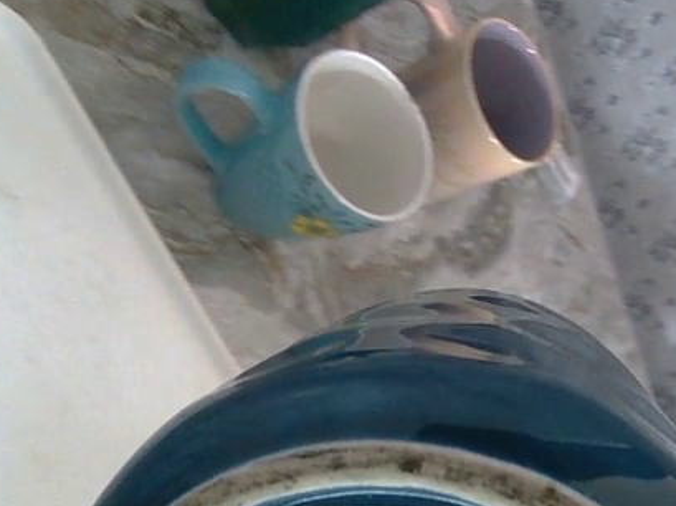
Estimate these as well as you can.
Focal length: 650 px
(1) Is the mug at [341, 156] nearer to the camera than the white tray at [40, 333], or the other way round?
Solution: The white tray.
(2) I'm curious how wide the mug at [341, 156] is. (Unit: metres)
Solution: 0.076 m
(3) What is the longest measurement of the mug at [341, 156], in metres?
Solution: Around 0.115 m, longest side.
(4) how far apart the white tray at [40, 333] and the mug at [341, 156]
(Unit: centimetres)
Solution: It comes to 17.1 cm.
